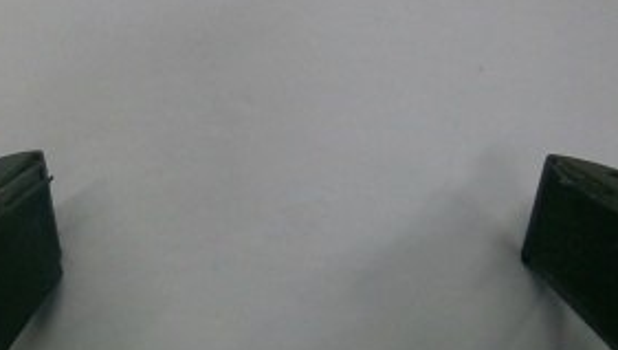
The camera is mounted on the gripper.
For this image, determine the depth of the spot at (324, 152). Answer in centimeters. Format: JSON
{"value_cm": 13.2}
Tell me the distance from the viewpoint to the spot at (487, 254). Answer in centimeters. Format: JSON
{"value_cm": 13.0}
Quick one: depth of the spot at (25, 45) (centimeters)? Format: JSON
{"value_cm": 12.9}
